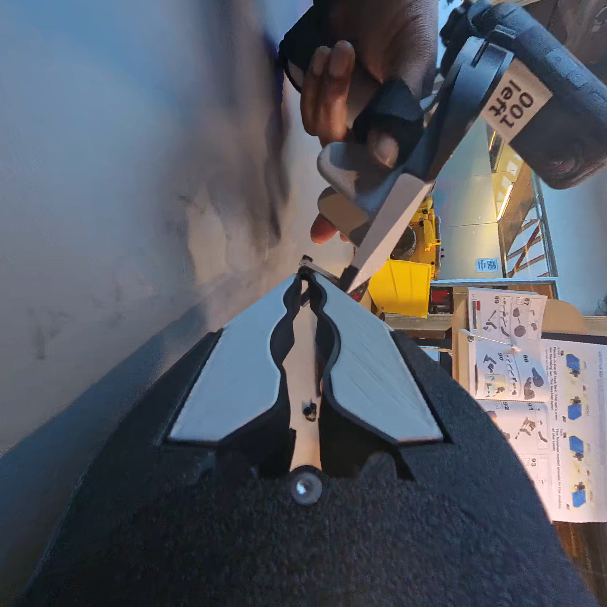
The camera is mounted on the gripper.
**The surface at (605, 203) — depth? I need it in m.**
Depth: 3.673 meters.

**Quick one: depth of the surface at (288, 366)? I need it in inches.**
8.1 inches from the camera.

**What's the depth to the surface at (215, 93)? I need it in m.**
Its depth is about 0.134 meters.

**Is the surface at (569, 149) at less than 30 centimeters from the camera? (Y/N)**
Y.

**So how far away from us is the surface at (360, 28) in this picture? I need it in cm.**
That's 15.8 centimeters.

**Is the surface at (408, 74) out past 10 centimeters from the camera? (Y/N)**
Y.

